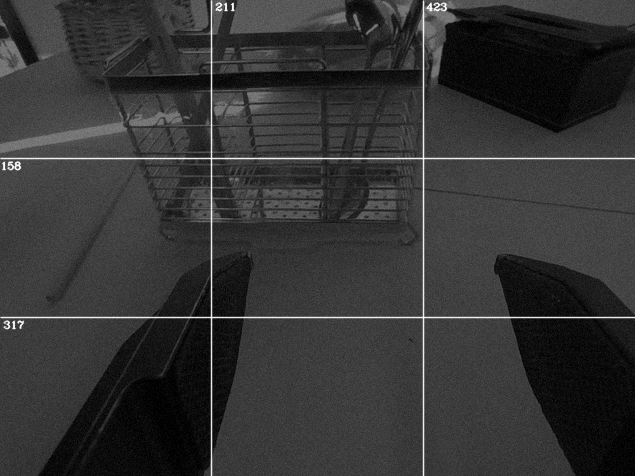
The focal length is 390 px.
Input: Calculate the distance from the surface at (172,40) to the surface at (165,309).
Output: roughly 28.1 cm
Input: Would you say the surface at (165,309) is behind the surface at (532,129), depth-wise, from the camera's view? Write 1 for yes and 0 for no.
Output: 0
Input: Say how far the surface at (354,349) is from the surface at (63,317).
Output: roughly 20.0 cm
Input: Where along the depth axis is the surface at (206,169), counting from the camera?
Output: roughly 30.2 cm
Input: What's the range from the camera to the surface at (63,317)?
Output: roughly 26.8 cm
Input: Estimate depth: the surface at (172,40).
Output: roughly 28.6 cm
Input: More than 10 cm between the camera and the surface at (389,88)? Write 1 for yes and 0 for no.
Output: 1
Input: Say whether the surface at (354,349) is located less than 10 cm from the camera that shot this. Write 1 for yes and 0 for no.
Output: 0
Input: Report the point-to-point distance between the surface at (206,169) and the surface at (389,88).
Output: roughly 14.7 cm
